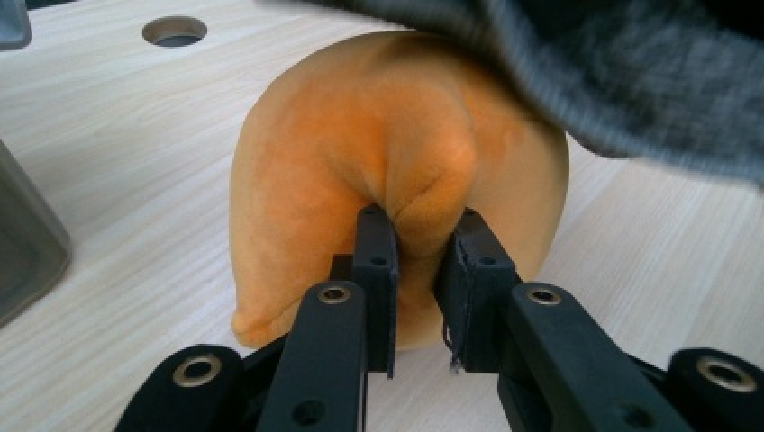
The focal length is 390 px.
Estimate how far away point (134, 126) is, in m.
0.25
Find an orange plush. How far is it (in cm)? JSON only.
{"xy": [388, 125], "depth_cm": 8.6}
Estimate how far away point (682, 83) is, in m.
0.09
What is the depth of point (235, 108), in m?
0.27
